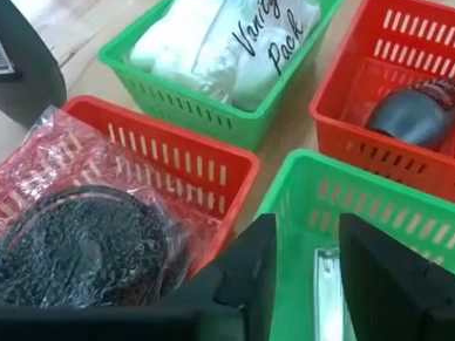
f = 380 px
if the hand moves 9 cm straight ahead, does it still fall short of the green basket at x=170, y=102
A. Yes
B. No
A
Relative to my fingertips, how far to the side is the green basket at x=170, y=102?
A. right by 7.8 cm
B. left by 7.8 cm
B
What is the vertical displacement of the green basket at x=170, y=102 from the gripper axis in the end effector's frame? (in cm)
Up by 1.0 cm.
